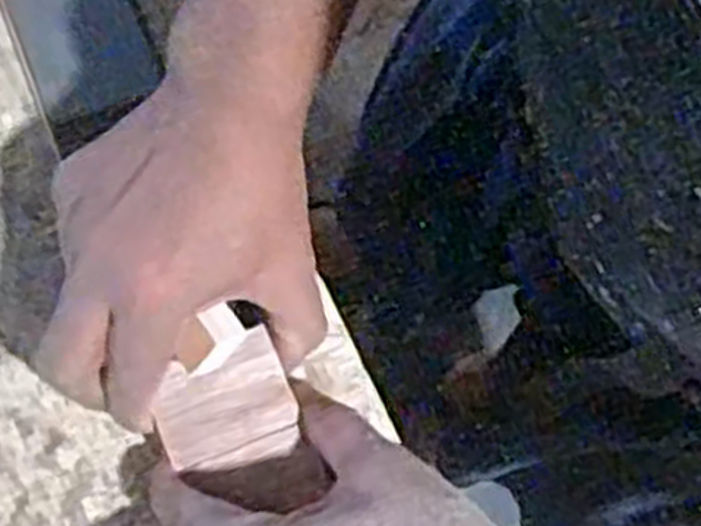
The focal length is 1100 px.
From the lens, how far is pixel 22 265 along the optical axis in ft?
1.616

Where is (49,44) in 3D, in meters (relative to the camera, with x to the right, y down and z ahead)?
(-0.146, -0.105, 0.514)

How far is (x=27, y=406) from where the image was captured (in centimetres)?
47.9

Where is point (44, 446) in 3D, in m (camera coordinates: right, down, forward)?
(-0.133, 0.078, 0.475)

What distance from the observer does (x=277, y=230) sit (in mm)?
429

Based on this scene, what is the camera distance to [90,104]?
0.506 meters

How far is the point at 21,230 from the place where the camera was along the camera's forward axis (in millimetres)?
498

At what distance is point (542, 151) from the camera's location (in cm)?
50.0

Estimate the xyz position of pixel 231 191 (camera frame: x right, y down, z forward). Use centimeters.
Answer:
(-4.5, -2.7, 41.4)

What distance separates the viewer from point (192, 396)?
1.516ft

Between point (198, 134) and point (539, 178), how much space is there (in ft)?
0.577

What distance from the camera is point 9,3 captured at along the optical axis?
0.520 metres

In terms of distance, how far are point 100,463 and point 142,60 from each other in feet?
0.619

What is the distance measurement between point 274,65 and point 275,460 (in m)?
0.165

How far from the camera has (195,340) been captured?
16.91 inches

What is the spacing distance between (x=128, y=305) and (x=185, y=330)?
27mm
